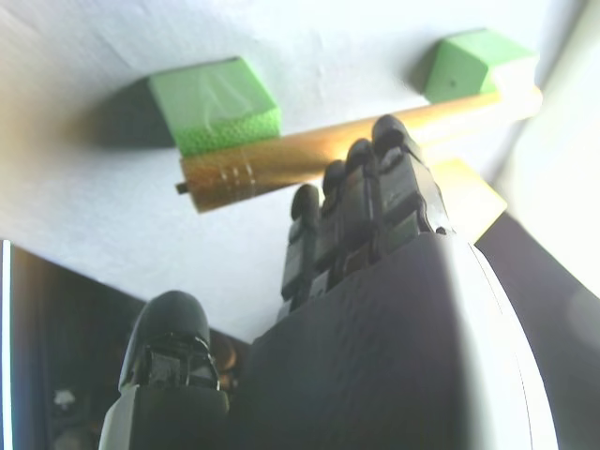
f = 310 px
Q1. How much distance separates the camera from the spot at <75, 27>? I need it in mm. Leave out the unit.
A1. 129

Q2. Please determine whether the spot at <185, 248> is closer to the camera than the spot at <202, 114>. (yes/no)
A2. No

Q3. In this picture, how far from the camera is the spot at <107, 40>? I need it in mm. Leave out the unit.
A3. 138

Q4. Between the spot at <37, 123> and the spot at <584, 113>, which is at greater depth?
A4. spot at <584, 113>

